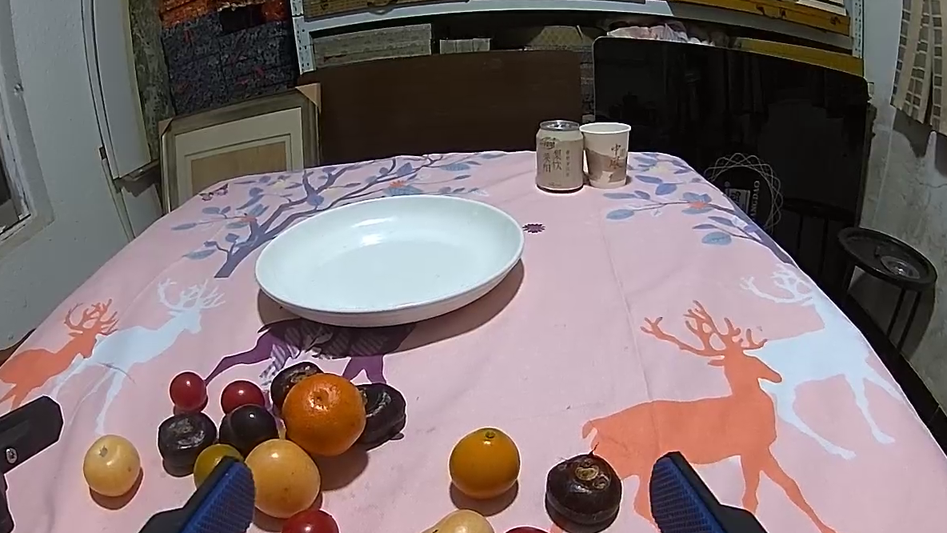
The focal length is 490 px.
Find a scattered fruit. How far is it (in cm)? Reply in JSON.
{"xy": [325, 414], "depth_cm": 25.5}
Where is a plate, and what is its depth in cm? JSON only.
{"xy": [390, 262], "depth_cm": 49.6}
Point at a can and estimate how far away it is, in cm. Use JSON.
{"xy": [558, 156], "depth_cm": 62.1}
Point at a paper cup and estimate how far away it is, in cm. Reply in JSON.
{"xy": [606, 154], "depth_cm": 62.2}
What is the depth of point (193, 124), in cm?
148.2
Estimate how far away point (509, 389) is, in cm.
33.1
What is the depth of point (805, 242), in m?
1.38
